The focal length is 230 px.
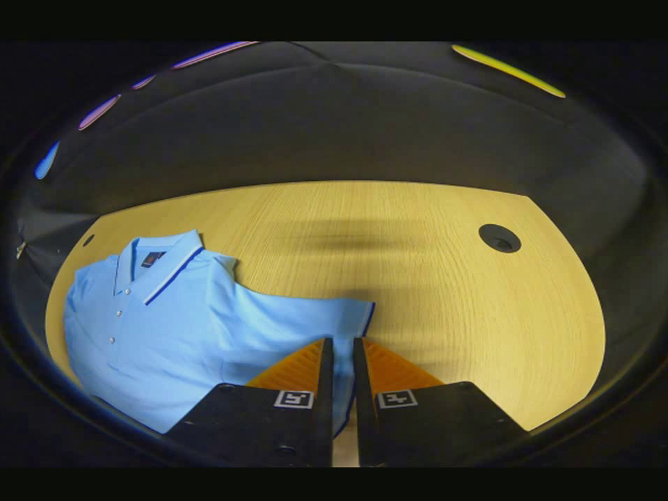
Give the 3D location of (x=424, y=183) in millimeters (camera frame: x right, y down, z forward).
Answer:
(162, -139, 363)

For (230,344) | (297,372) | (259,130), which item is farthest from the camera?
(259,130)

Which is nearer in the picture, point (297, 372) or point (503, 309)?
point (297, 372)

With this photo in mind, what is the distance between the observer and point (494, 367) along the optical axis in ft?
0.426

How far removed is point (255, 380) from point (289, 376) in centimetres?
1.8

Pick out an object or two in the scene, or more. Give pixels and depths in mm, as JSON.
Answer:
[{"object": "wooden table", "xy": [452, 279], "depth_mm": 211}, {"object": "light blue polo shirt", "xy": [158, 328], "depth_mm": 175}]

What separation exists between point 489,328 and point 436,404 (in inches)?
5.89

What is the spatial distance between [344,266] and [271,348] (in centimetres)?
12.3

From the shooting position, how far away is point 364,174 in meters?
0.359

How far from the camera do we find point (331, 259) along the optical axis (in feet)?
0.811

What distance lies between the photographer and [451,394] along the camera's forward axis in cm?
6.2

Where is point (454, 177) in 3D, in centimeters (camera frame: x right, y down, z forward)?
(21.5, -15.0, 33.8)

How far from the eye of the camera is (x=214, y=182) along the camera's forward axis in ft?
1.250

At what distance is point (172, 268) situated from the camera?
0.763 feet

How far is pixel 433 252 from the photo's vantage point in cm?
24.3

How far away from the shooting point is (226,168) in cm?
34.6

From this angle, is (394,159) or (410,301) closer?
(410,301)

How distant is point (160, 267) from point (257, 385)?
0.843 ft
